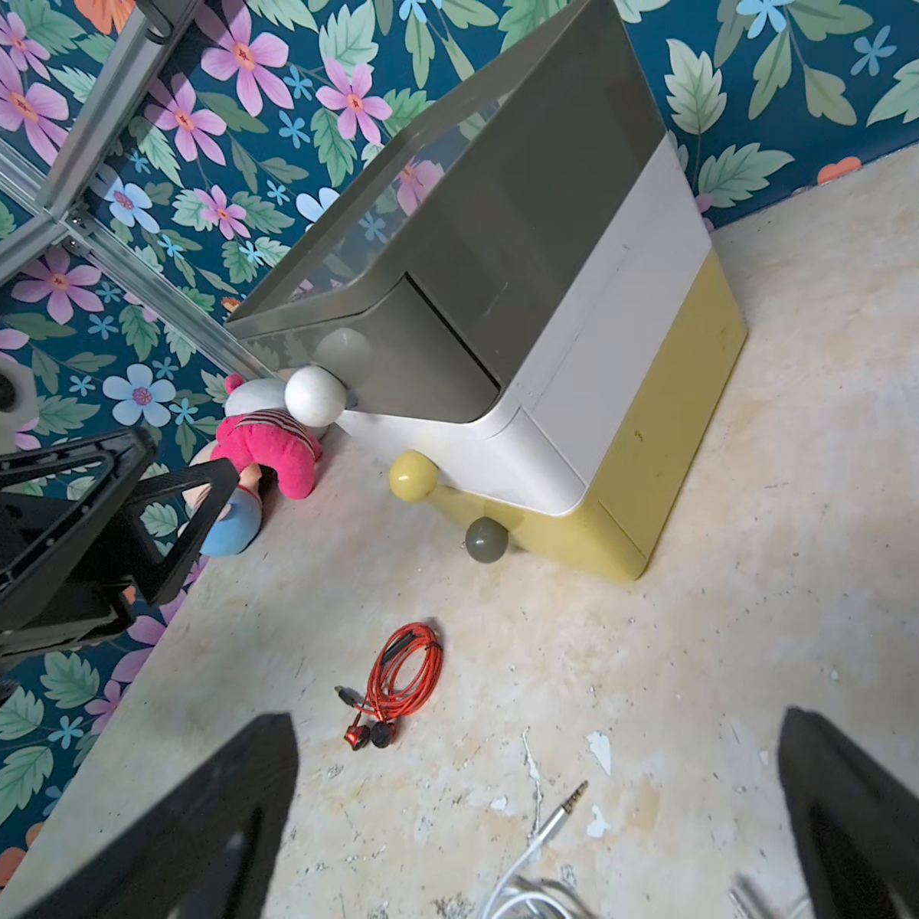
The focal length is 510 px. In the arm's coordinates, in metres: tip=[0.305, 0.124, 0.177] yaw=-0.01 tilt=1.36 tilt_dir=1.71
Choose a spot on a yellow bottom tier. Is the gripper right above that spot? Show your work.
Yellow bottom tier: pixel (603, 537)
Going straight down, the gripper lands at: (788, 908)
Gap right in the picture ~ -0.030 m
Gap up in the picture ~ 0.139 m
Picture right, in the arm's axes = (cos(yaw), sin(yaw)) = (cos(-0.01), sin(-0.01)) = (1.000, -0.010)
Picture up, in the arm's axes = (-sin(yaw), cos(yaw)) = (0.010, 1.000)
Move = gap right * picture right + gap up * picture up = -0.030 * (1.000, -0.010) + 0.139 * (0.010, 1.000) = (-0.029, 0.139) m
Goal = tip + move = (0.305, 0.124) + (-0.029, 0.139) = (0.276, 0.263) m
Distance to move = sqrt((-0.029)**2 + 0.139**2) = 0.142 m
Lined up (within 0.02 m)? 0.142 >= 0.02, so no
